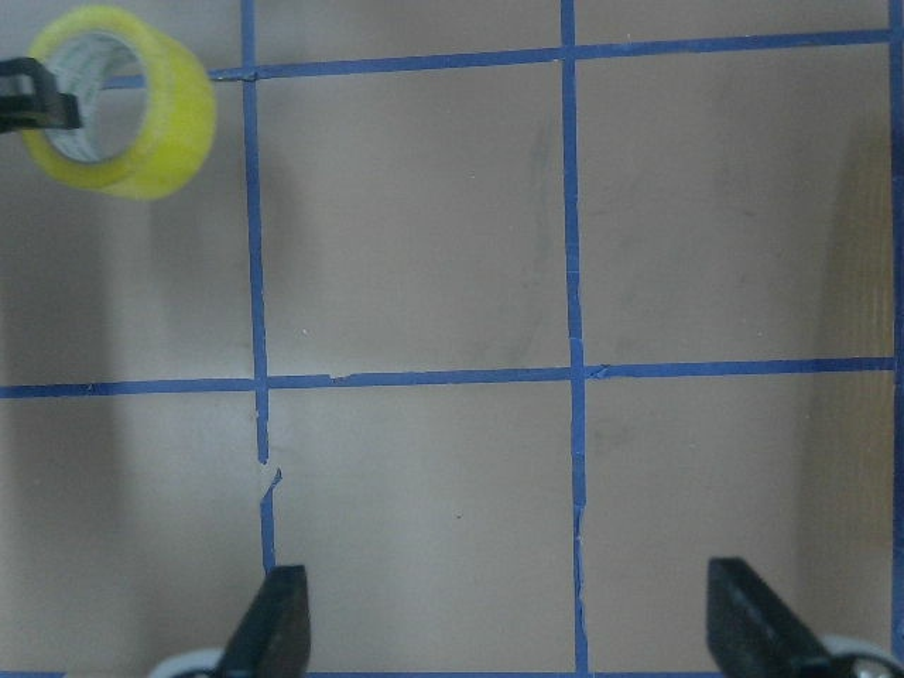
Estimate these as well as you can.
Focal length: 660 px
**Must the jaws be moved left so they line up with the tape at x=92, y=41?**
Yes.

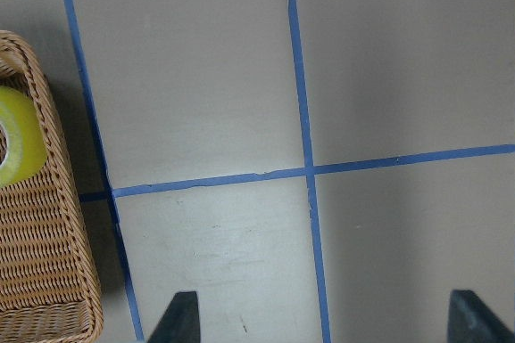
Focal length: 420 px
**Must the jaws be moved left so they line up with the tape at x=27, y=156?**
Yes.

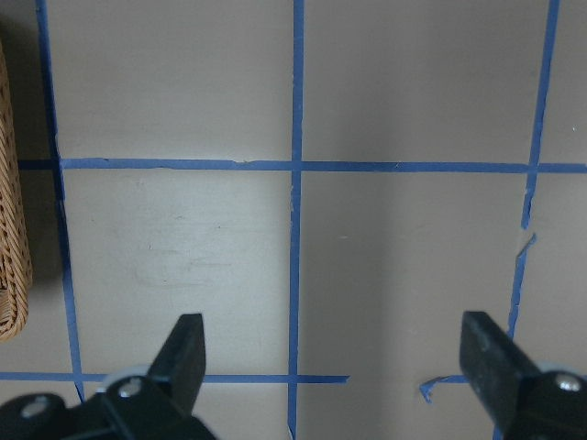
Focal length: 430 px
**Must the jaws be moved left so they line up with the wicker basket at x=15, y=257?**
Yes.

